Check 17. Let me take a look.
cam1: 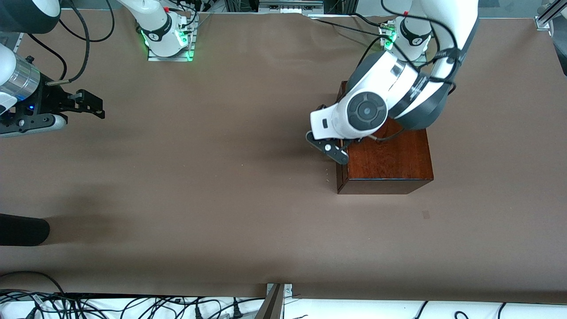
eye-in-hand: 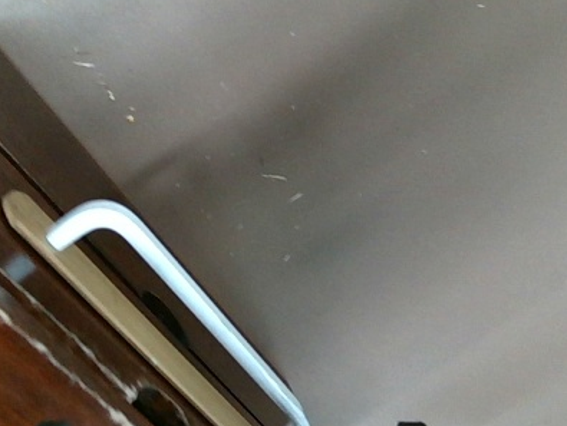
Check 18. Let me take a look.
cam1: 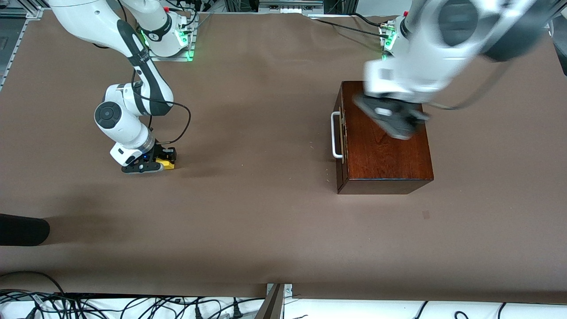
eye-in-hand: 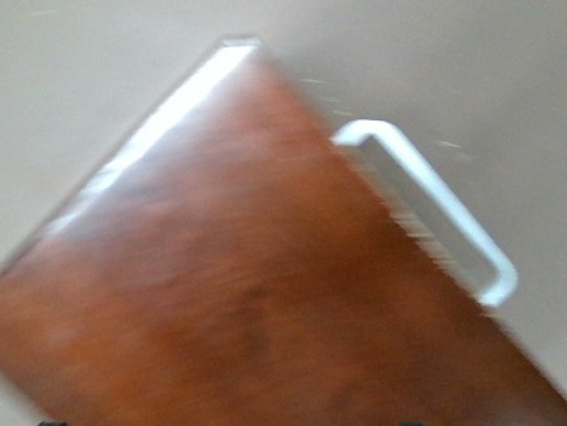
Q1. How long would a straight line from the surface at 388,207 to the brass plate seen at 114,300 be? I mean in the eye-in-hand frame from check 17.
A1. 0.246 m

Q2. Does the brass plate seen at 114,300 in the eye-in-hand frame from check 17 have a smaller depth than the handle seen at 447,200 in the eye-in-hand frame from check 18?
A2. yes

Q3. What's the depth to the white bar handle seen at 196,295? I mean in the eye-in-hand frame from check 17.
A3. 0.236 m

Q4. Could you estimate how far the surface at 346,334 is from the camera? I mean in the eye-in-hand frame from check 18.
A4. 0.346 m

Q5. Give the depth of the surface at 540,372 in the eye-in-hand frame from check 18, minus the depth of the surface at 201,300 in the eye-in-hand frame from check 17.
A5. 0.120 m

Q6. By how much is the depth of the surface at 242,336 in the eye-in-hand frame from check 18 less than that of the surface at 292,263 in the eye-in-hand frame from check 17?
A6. 0.080 m

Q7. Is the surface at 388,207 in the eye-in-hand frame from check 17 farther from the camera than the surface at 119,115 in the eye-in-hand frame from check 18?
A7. no

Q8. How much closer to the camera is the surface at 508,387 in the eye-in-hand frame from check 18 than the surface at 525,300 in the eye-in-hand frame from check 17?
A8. 0.127 m

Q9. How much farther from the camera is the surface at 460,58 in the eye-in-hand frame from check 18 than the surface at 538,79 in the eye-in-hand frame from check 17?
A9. 0.116 m

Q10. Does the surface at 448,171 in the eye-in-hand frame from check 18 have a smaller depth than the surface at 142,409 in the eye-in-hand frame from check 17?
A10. no

